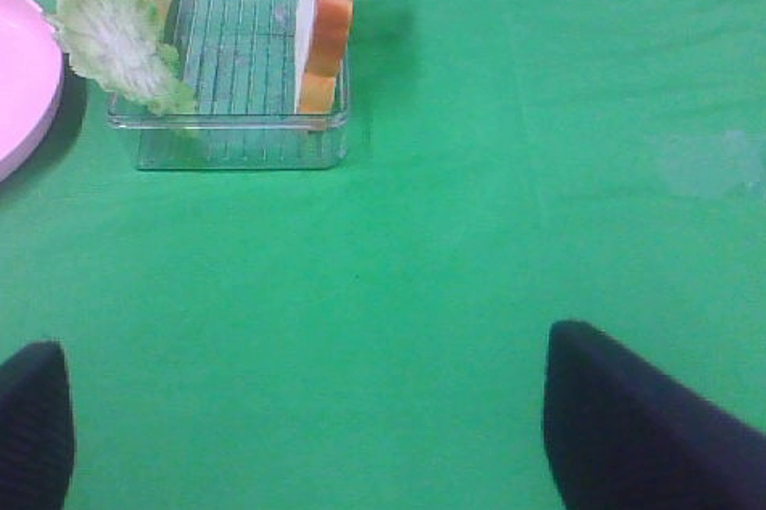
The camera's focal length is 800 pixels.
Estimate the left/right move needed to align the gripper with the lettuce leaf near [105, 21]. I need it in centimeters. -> Approximately 9.9cm left.
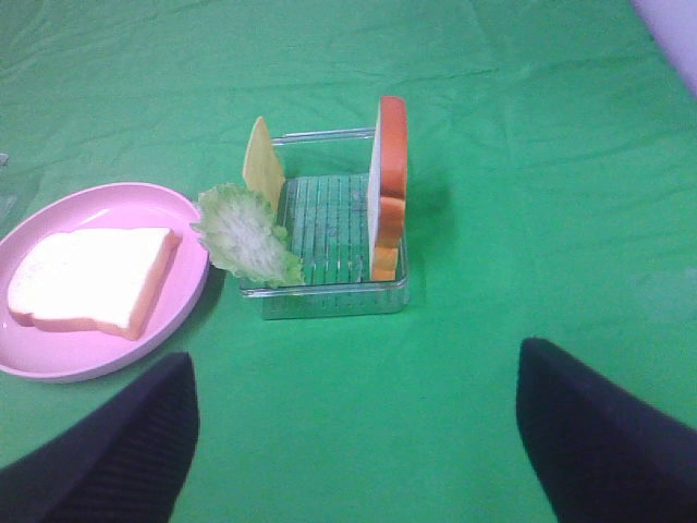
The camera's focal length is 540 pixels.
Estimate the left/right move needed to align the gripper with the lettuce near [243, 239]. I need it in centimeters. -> Approximately 7.8cm left.
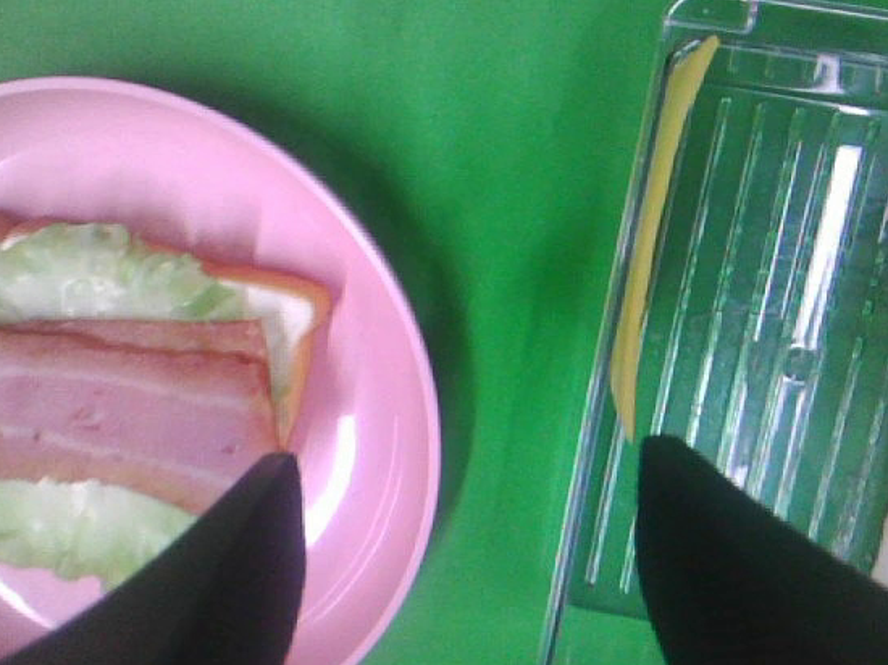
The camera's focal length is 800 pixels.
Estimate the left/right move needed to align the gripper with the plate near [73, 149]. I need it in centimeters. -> Approximately 11.9cm left.
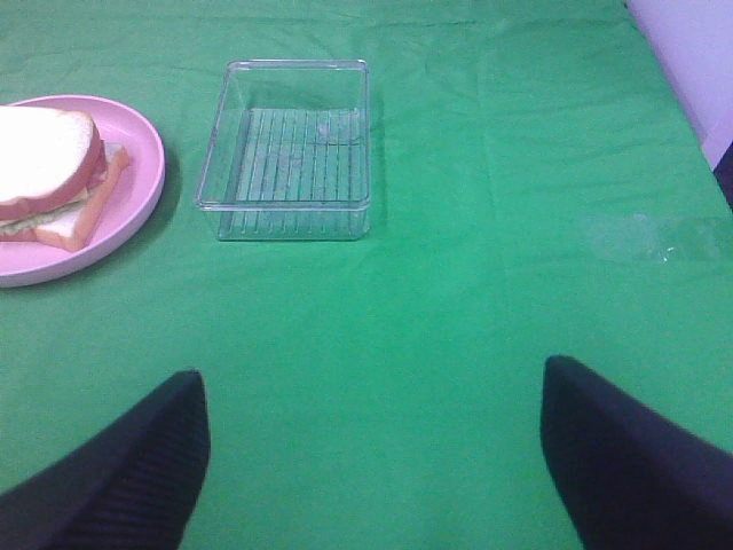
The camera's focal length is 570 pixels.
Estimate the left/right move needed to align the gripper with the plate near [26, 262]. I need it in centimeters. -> Approximately 24.9cm left.
